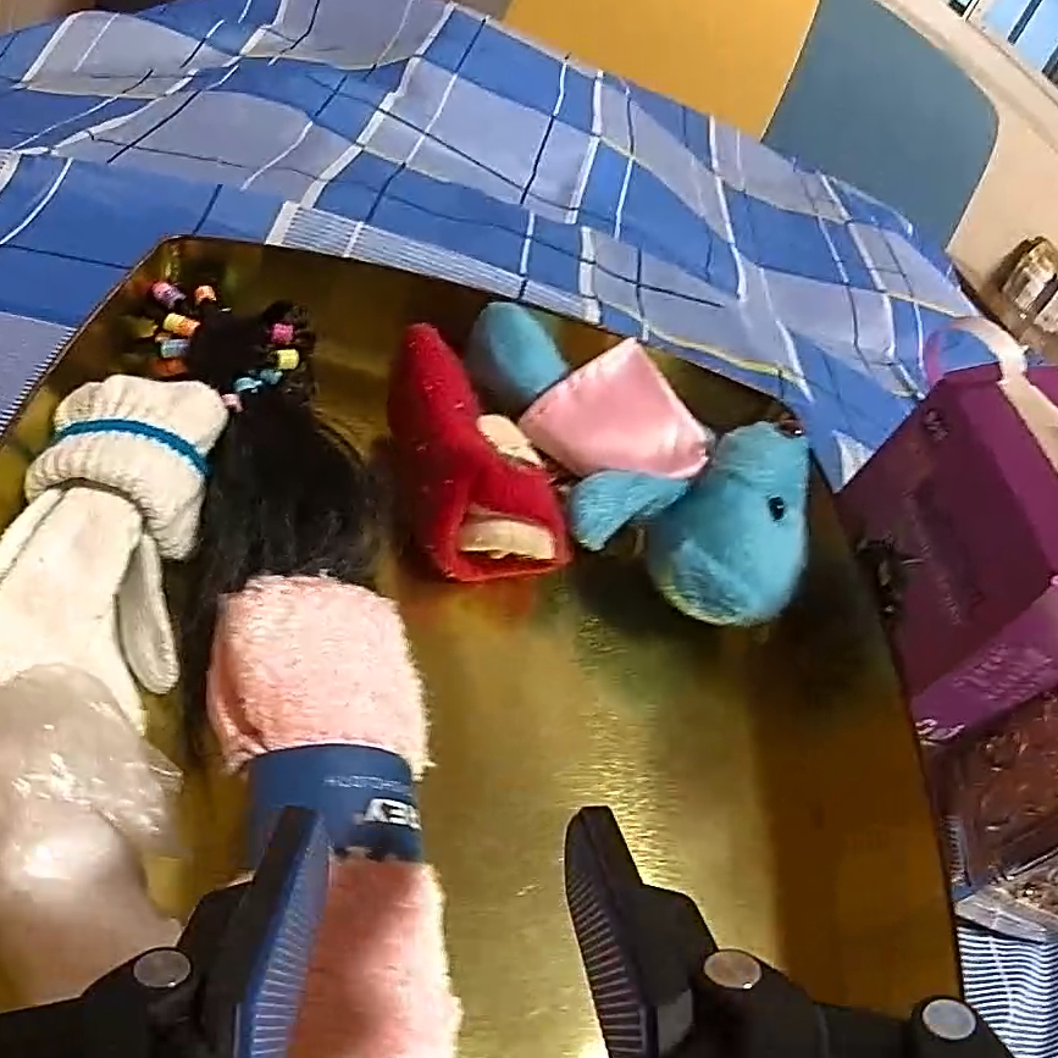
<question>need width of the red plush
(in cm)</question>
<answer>4.2 centimetres.</answer>
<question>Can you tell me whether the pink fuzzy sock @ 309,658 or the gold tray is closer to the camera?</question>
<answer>The pink fuzzy sock.</answer>
